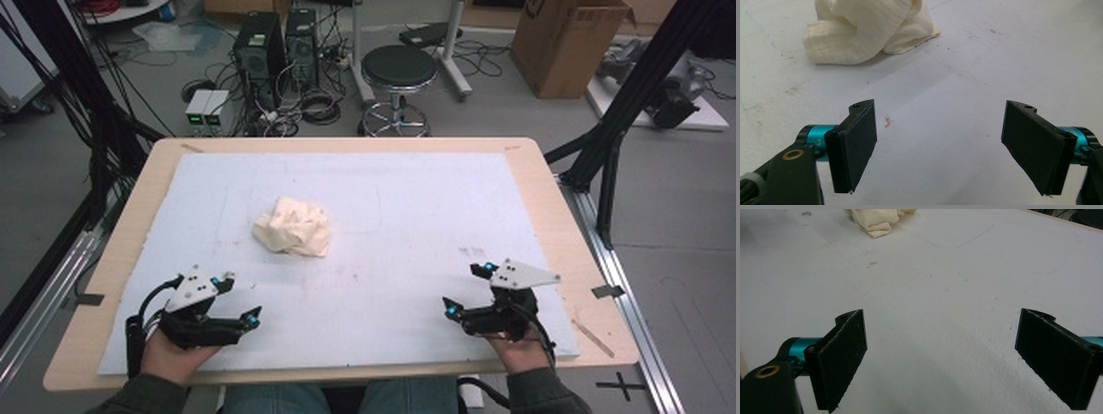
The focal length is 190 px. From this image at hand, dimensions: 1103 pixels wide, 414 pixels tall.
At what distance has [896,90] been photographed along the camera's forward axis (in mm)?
185

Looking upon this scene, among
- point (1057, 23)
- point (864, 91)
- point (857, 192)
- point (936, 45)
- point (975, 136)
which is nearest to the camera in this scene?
point (857, 192)

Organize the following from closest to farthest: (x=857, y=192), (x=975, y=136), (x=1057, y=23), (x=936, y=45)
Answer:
(x=857, y=192), (x=975, y=136), (x=936, y=45), (x=1057, y=23)

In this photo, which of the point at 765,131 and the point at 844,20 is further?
the point at 844,20

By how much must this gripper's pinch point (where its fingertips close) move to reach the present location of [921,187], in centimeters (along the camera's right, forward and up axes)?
(-1.0, 1.6, -5.3)

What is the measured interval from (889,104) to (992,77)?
11.1 cm

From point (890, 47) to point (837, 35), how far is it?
56 mm

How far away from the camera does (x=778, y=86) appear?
18.7cm

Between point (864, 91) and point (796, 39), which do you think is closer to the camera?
point (864, 91)

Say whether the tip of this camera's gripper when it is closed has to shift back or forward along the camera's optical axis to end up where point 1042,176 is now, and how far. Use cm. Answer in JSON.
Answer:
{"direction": "back", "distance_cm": 4.1}

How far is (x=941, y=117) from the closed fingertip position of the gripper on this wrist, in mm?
53

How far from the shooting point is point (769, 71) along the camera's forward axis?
0.201 m

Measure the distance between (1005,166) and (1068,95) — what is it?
0.110 meters

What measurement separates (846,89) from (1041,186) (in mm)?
172

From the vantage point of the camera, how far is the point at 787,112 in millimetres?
167

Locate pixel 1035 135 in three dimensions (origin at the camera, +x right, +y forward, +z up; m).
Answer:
(0.047, 0.076, -0.014)

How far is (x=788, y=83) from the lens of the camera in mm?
190

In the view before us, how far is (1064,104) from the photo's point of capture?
175mm

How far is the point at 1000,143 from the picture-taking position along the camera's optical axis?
149 millimetres

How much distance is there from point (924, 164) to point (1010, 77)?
0.131 metres

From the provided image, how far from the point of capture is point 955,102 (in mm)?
176

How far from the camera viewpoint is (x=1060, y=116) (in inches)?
6.57

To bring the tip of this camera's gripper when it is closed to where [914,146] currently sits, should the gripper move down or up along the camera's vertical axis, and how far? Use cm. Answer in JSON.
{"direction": "down", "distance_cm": 2.9}

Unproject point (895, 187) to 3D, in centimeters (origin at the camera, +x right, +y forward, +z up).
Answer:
(-1.7, 12.8, -5.9)

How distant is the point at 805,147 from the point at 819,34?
16.9 centimetres

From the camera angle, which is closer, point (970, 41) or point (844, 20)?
point (844, 20)

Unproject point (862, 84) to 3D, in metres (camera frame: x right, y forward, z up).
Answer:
(-0.060, 0.189, 0.017)
